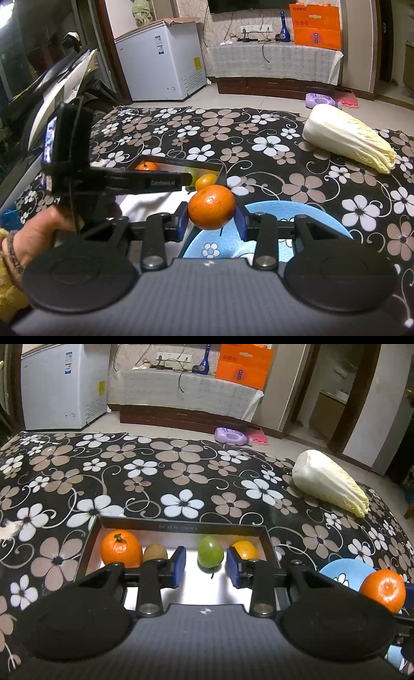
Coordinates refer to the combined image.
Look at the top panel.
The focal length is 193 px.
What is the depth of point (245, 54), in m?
1.527
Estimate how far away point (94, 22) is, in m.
1.570
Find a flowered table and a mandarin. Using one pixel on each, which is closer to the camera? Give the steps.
Flowered table: pixel (259, 129), depth ≈ 43.8 cm
Mandarin: pixel (211, 207), depth ≈ 12.7 cm
Depths: 12.7 < 43.8
Closer to the camera: mandarin
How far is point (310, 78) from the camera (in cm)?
138.7
